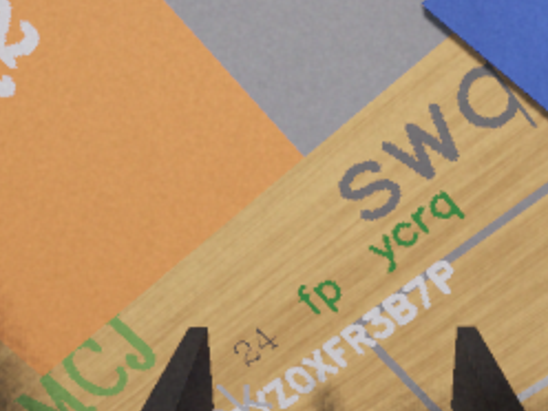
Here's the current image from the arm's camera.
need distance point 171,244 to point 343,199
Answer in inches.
2.7 inches

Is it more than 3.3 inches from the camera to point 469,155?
Yes

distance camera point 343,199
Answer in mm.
208 millimeters

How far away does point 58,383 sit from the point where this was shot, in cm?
25.3 centimeters

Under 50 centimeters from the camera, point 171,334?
Yes

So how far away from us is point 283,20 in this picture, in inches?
7.5 inches

